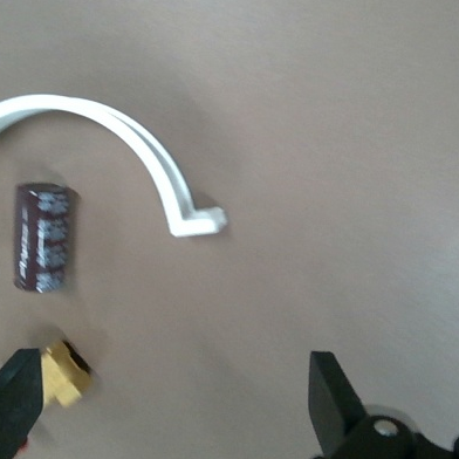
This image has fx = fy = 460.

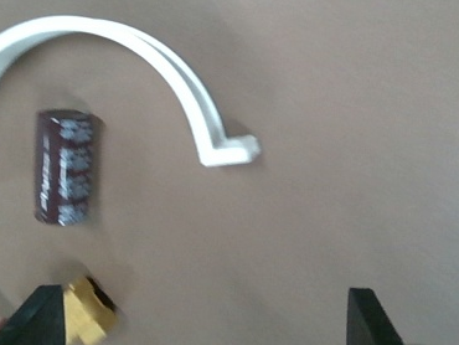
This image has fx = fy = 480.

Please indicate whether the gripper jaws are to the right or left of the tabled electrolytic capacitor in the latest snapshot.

right

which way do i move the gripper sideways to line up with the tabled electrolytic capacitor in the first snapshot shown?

left

